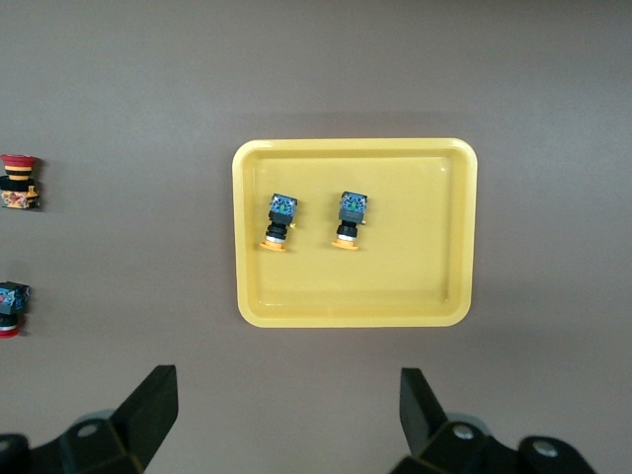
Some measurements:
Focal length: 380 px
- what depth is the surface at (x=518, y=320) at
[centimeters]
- 57.3 centimeters.
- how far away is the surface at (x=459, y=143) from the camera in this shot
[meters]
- 0.514 meters.
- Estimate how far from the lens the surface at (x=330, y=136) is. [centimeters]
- 54.2 centimeters.
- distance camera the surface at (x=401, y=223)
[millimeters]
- 557 millimeters.
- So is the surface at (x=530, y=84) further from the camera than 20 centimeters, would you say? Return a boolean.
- True
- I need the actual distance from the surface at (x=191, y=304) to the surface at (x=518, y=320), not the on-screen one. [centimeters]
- 49.7 centimeters.
